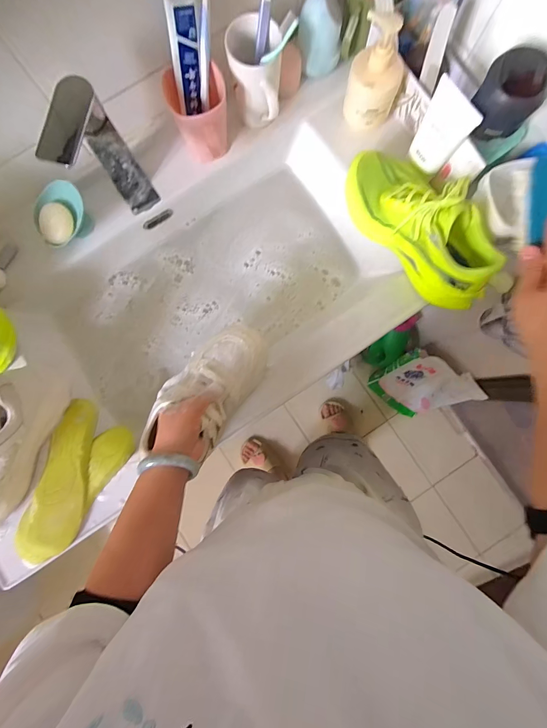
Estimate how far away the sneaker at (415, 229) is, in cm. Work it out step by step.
Edges: (356, 155), (484, 291)
Physical size across the view ≈ 27.2 cm
Apparent size = √((484 - 356)² + (291 - 155)²) = 187 px
Focal length ≈ 340 px
Depth = focal length × physical size / apparent size = 340 × 27.2 / 187 = 49.5 cm
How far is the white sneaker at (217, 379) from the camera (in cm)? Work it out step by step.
Edges: (232, 327), (141, 459)
Physical size across the view ≈ 22.7 cm
Apparent size = √((232 - 141)² + (459 - 327)²) = 160 px
Depth = focal length × physical size / apparent size = 340 × 22.7 / 160 = 48.2 cm
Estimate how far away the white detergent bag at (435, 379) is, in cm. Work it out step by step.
Edges: (368, 381), (487, 398)
Physical size across the view ≈ 41.5 cm
Apparent size = √((487 - 368)² + (398 - 381)²) = 120 px
Depth = focal length × physical size / apparent size = 340 × 41.5 / 120 = 117.6 cm
